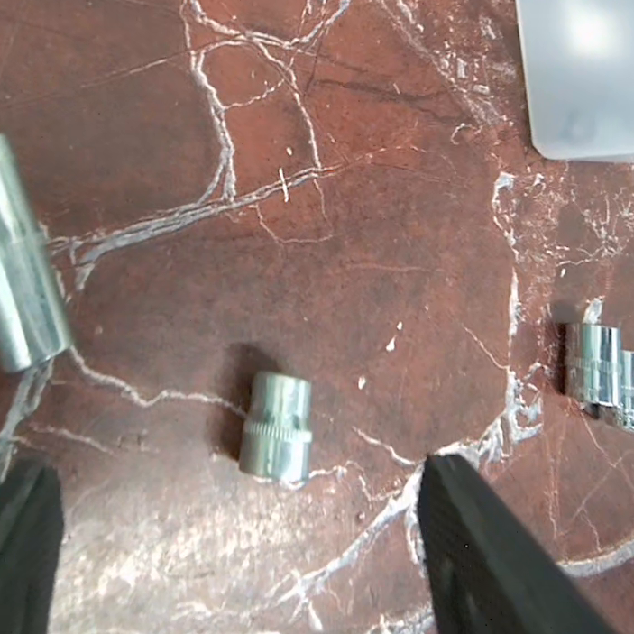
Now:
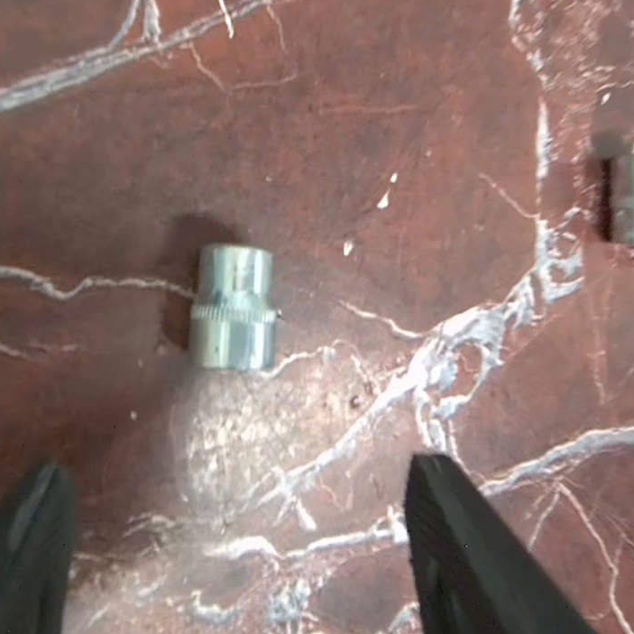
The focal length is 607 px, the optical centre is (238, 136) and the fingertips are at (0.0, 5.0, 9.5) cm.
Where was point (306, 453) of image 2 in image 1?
[319, 559]
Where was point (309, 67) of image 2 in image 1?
[341, 229]
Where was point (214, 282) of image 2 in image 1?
[265, 404]
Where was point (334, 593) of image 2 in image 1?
out of view
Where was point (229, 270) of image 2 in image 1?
[278, 395]
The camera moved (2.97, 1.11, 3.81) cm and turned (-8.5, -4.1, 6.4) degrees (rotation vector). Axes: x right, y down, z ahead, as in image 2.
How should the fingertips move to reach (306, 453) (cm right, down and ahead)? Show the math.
In image 1: (319, 559)
Lens distortion: small
Corrected for the turn = (319, 559) rotated by (8.5, 4.1, -6.4) degrees = (394, 429)
Disparity in x = 394 - 306 = 88 px
Pixels from centre = 394 - 238 = 156 px
Depth = (focal length · move right - pixels from centre · move ahead) / disparity = (607 · 2.97 - 156 · 3.81) / 88 = (1802.79 - 594.36) / 88 = 1208.43 / 88 = 13.7 cm
Right of the camera ≈ 1.5 cm
Down from the camera ≈ 6.7 cm
Offset = (right, down, depth) - fingertips = (1.5, 6.7, 13.7) - (0.0, 5.0, 9.5) = (1.5, 1.7, 4.2) cm
If I closed now, would that point be between the fingertips? no
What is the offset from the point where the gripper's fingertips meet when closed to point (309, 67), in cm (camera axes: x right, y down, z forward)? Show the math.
In image 1: (341, 229)
Lens distortion: small
Corrected for the turn = (341, 229) rotated by (8.5, 4.1, -6.4) degrees = (390, 125)
Disparity in x = 390 - 309 = 81 px
Pixels from centre = 390 - 238 = 152 px
Depth = (focal length · move right - pixels from centre · move ahead) / disparity = (607 · 2.97 - 152 · 3.81) / 81 = (1802.79 - 579.12) / 81 = 1223.67 / 81 = 15.1 cm
Right of the camera = (x - centre x) · depth / focal length = (309 - 238) · 15.1 / 607 = 1.8 cm
Down from the camera = (y - centre y) · depth / focal length = (67 - 136) · 15.1 / 607 = -1.7 cm
Offset = (right, down, depth) - fingertips = (1.8, -1.7, 15.1) - (0.0, 5.0, 9.5) = (1.8, -6.7, 5.6) cm
If I closed now, would that point be between the fingertips? no
